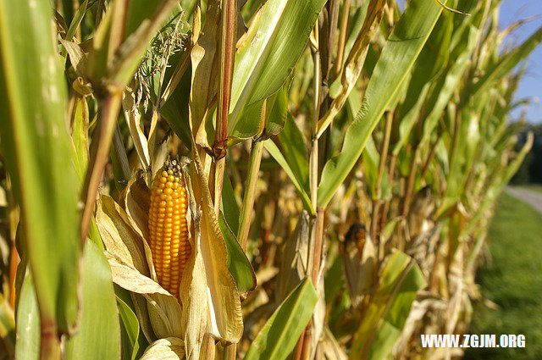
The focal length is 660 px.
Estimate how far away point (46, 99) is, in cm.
51.7
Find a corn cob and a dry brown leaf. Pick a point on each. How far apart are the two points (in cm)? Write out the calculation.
Corn cob: at (169, 226), depth ≈ 73.8 cm
Dry brown leaf: at (216, 263), depth ≈ 77.8 cm
Difference in the image plane ≈ 6.8 cm
Depth difference = 77.8 - 73.8 = 4.0 cm
Total distance = √(difference in the image plane² + depth difference²) = √(6.8² + 4.0²) = 7.9 cm
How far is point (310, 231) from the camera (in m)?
1.002
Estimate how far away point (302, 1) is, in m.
0.811
